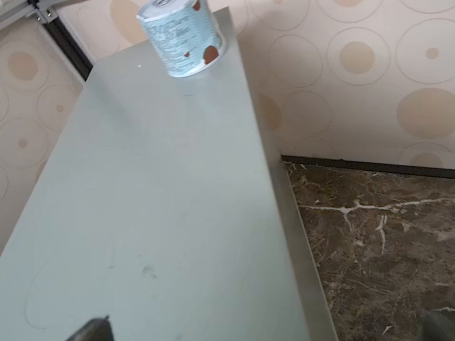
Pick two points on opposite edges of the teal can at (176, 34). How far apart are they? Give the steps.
True span: about 6.7 cm
Endpoints: (153, 46), (213, 16)
Span in the image = sqrt((213 - 153)^2 + (46 - 16)^2) = 67 px
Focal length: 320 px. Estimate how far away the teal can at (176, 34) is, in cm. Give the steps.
Distance = focal length * true span / span in the image = 320 * 6.7 / 67 = 32.0 cm
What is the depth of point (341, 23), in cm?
49.9
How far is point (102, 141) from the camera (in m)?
0.30
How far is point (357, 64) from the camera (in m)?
0.54
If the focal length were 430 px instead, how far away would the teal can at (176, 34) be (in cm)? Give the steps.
Distance = focal length * true span / span in the image = 430 * 6.7 / 67 = 43.0 cm
